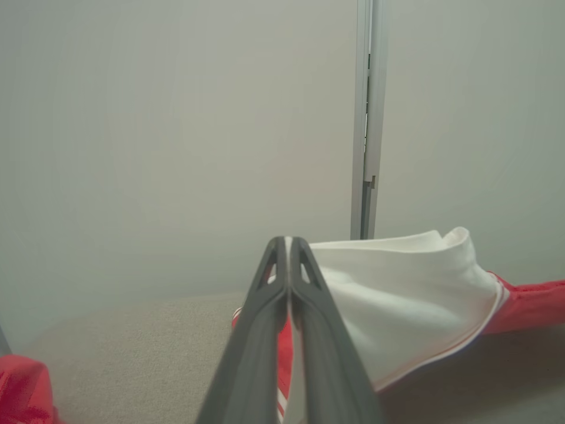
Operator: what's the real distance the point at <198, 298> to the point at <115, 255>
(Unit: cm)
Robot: 35.8 cm
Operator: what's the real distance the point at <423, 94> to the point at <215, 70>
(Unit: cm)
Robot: 48.6 cm
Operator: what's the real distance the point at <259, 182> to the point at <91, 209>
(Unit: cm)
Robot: 38.7 cm
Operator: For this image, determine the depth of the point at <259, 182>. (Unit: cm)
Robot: 69.7 cm
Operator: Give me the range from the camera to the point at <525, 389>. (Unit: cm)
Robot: 24.7 cm
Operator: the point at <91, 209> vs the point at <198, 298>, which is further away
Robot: the point at <91, 209>
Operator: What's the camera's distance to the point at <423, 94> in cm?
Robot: 69.2 cm
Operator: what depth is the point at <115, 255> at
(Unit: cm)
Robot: 69.7 cm
